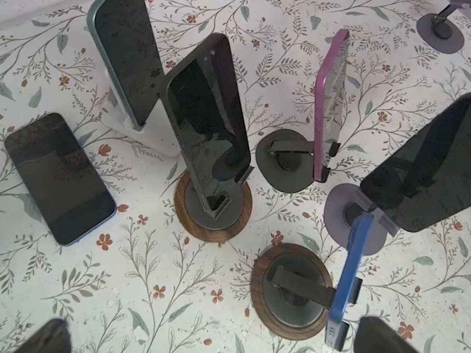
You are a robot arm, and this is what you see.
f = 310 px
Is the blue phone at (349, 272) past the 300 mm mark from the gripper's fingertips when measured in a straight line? no
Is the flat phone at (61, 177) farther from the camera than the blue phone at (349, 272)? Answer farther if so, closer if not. farther
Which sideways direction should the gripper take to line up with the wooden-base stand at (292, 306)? right
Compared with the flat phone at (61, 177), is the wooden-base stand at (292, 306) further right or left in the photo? right
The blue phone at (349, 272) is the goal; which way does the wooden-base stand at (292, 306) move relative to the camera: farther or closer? closer
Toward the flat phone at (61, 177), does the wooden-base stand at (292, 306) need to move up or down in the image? up
